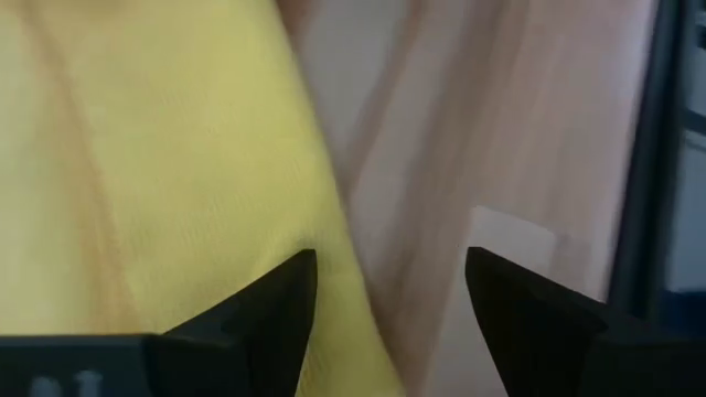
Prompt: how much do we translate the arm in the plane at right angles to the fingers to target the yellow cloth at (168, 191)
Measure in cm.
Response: In the wrist camera view, aligning the jaws with the yellow cloth at (168, 191) takes a move of 7.3 centimetres to the left and 1.8 centimetres up.

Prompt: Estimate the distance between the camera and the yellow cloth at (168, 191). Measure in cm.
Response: The depth of the yellow cloth at (168, 191) is 11.9 centimetres.

